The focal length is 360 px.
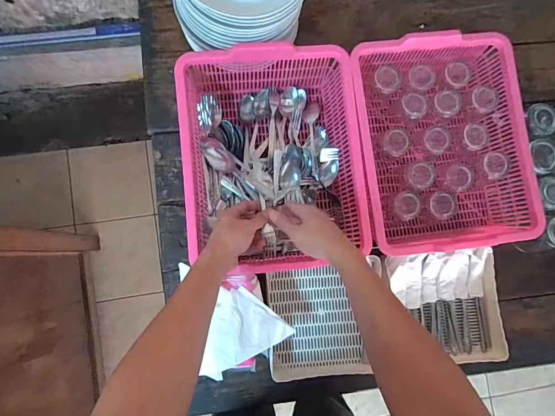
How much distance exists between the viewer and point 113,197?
1.37m

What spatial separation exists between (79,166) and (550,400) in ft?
6.63

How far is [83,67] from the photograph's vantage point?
1.33 metres

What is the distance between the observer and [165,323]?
392mm

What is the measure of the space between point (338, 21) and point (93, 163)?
105.5 centimetres

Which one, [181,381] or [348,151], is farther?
[348,151]

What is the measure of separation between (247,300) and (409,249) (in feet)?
0.95

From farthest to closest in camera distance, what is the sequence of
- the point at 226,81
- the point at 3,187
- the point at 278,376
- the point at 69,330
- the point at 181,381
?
1. the point at 3,187
2. the point at 69,330
3. the point at 226,81
4. the point at 278,376
5. the point at 181,381

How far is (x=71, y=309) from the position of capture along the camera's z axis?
41.18 inches

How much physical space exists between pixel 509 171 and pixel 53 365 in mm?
1151

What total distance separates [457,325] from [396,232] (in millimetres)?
214

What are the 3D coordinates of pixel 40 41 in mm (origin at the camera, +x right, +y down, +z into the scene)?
(-827, -579, 1251)

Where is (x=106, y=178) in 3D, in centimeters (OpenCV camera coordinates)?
(-66.1, -11.1, 137.6)

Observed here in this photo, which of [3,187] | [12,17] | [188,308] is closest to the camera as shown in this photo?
[188,308]

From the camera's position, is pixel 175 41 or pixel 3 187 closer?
pixel 175 41

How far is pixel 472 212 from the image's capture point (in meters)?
0.74

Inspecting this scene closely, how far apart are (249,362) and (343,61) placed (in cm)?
54.9

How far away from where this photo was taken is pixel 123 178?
1381 mm

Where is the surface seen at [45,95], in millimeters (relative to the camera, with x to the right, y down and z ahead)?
(-895, -435, 1383)

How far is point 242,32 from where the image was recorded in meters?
0.64

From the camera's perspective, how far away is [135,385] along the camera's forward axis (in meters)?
0.34

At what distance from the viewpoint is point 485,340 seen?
69.8 centimetres
